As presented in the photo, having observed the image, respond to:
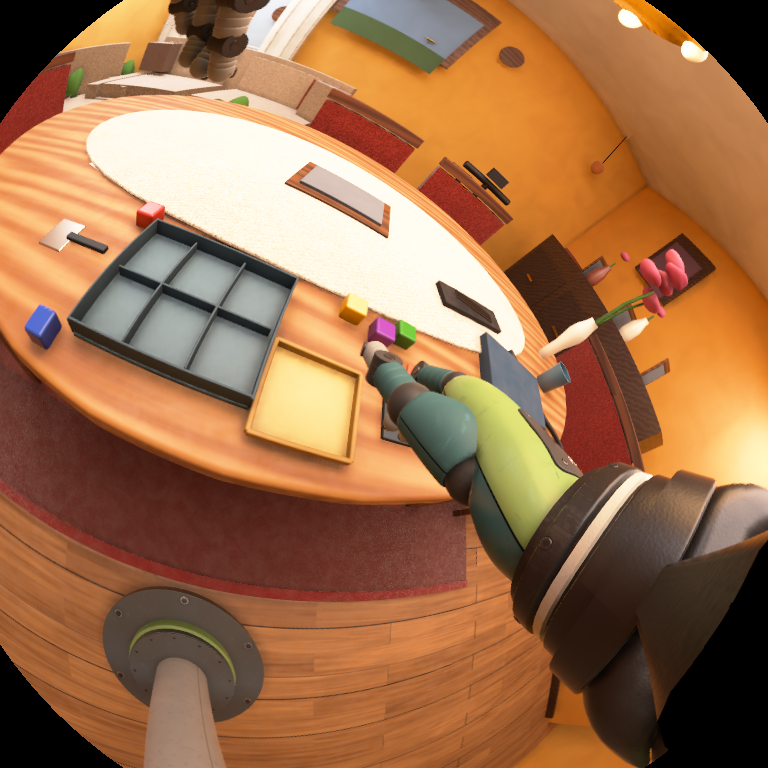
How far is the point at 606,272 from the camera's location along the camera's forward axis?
1680 mm

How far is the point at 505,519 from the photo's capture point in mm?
67

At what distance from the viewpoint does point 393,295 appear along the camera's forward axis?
474 millimetres

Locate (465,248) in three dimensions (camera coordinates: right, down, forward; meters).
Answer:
(0.303, -0.504, 0.927)

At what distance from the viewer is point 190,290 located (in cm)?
25.5

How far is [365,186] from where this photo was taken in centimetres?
66.6

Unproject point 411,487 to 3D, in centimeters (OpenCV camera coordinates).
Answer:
(3.4, 12.8, 32.9)

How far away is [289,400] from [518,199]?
3.353 m

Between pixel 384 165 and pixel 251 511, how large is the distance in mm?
1496

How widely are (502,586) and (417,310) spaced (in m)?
1.699

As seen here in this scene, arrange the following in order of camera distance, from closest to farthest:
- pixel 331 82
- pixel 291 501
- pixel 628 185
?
pixel 291 501, pixel 331 82, pixel 628 185

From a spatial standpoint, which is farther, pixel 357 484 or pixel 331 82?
pixel 331 82

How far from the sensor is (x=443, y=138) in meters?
1.938

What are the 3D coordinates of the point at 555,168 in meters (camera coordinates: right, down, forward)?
(1.836, -2.307, 1.959)

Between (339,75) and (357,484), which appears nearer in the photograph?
(357,484)

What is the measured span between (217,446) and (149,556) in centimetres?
77.9

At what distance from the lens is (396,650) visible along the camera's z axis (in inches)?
31.43

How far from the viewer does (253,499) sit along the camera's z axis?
0.812m

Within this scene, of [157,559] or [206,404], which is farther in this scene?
[157,559]

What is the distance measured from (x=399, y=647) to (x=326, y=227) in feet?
4.798

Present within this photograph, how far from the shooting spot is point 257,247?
33.8 centimetres

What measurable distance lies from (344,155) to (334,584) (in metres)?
1.532

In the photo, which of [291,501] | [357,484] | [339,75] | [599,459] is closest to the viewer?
[357,484]
